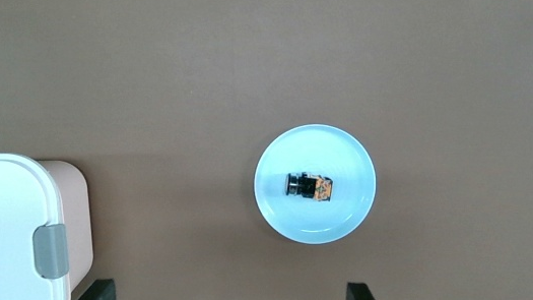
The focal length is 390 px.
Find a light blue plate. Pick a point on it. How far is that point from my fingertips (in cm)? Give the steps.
Where the fingertips would meet: at (234, 292), depth: about 16.4 cm
Light blue plate: at (315, 150), depth: about 61.1 cm
Forward = object depth - fingertip depth = 61.1 - 16.4 = 44.7 cm
Right of the fingertips: about 9.6 cm
Down from the fingertips: about -5.8 cm
Straight-line distance = sqrt(forward^2 + right^2 + down^2) = sqrt(44.7^2 + 9.6^2 + (-5.8)^2) = 46.1 cm
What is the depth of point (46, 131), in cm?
61.6
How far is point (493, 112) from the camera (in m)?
0.600
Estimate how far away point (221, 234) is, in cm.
62.8
